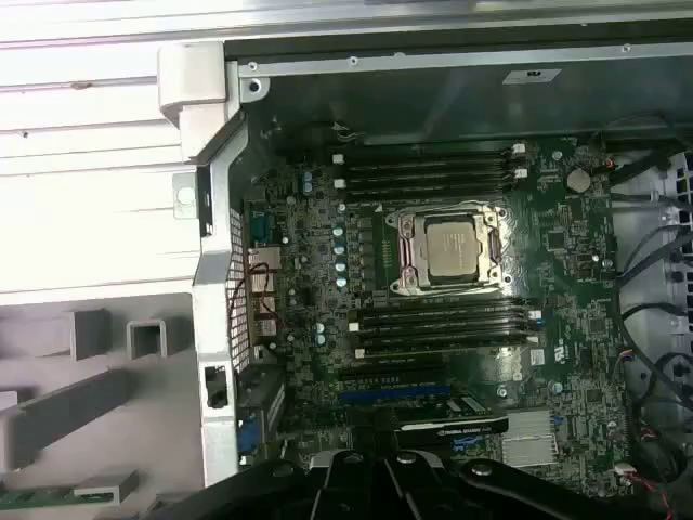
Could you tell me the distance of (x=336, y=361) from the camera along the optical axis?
1.160 feet

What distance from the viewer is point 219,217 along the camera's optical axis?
222 mm

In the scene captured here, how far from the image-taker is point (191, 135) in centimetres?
21.1

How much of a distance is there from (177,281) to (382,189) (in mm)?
195

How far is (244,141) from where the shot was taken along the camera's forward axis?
0.22m

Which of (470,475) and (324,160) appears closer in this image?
(470,475)

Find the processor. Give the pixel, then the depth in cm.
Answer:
[449, 247], 35.2 cm

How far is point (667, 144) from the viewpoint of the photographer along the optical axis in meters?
0.37

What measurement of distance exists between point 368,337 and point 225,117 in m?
0.21

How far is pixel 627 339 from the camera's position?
1.148 feet

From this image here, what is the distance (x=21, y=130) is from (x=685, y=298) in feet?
1.95

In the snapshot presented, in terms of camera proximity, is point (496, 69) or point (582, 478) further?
point (582, 478)

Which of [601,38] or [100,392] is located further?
[100,392]

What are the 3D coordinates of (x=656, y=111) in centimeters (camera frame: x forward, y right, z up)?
(31.0, 22.8, 11.4)

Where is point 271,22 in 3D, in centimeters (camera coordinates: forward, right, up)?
(38.1, -6.6, 21.8)

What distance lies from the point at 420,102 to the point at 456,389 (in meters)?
0.22

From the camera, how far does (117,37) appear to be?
0.38m

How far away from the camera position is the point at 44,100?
37.6cm
